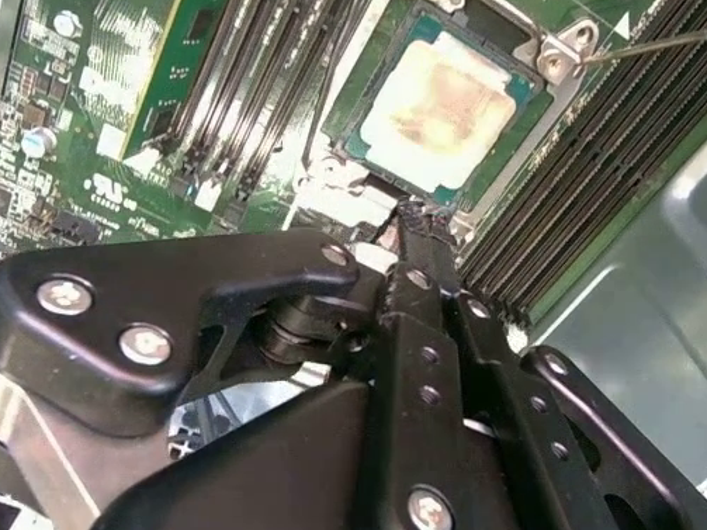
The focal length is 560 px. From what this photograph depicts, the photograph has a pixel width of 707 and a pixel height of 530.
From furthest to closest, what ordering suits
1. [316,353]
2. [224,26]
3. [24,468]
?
[224,26]
[316,353]
[24,468]

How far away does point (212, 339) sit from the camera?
96 millimetres

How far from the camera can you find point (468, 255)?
226mm

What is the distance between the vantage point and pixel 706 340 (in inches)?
6.44

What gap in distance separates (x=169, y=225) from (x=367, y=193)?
0.267ft

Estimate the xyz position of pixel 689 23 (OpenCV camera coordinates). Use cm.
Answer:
(10.9, -7.9, 17.7)

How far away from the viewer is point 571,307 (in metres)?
0.23

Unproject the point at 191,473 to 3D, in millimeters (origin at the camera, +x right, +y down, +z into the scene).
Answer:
(-18, 23, 61)

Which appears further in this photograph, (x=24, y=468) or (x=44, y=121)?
(x=44, y=121)

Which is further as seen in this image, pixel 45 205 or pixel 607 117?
pixel 45 205

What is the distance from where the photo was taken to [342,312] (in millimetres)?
109

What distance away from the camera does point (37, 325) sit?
0.06 m

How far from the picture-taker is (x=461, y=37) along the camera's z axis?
0.18 m

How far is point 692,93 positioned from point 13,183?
9.88 inches

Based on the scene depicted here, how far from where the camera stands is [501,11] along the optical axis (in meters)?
0.18

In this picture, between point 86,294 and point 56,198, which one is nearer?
point 86,294

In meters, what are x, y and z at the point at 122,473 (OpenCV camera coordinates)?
(-0.026, 0.024, 0.063)

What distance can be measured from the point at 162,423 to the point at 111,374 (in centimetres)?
1.0

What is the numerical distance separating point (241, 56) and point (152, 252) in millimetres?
121

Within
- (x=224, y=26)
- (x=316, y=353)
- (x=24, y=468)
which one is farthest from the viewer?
(x=224, y=26)

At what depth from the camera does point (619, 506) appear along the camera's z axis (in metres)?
0.10

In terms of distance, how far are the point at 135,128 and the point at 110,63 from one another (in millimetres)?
39

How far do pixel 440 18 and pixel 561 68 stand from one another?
4.3cm
